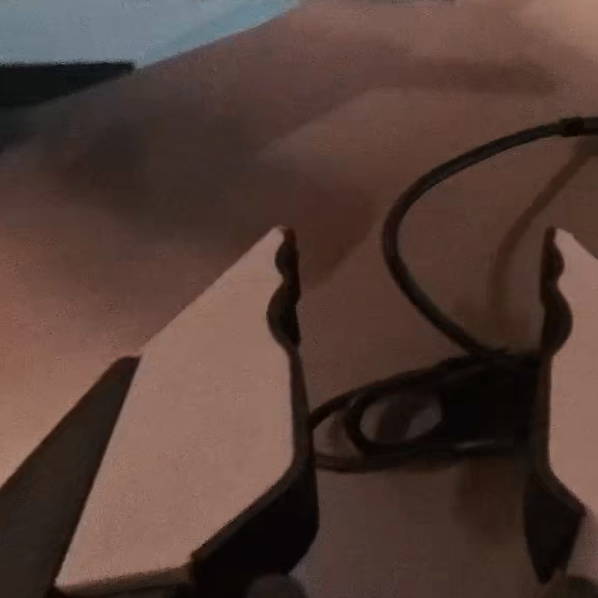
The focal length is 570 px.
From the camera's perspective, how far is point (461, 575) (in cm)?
17.6

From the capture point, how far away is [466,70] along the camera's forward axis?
9.39 inches

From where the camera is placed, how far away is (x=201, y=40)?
212 mm

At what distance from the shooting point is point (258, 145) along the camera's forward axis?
24.9 centimetres

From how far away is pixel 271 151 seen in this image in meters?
0.246

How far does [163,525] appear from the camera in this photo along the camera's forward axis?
0.072m

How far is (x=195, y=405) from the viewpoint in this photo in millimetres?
87
